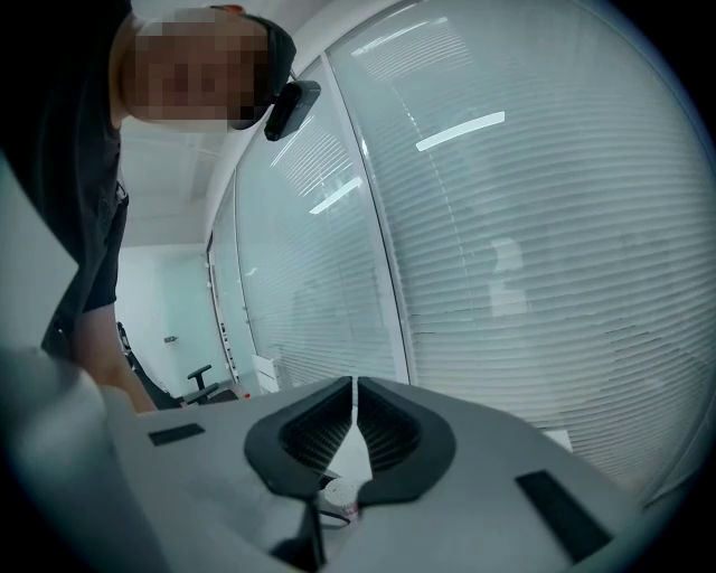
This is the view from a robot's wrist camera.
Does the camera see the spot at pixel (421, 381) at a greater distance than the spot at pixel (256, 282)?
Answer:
no
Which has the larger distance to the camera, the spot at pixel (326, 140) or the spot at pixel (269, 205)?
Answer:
the spot at pixel (269, 205)
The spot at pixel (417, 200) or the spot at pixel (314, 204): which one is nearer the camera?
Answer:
the spot at pixel (417, 200)
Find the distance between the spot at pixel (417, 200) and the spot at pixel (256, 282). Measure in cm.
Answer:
86.7 centimetres
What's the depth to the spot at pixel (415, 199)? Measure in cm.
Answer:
34.2 centimetres
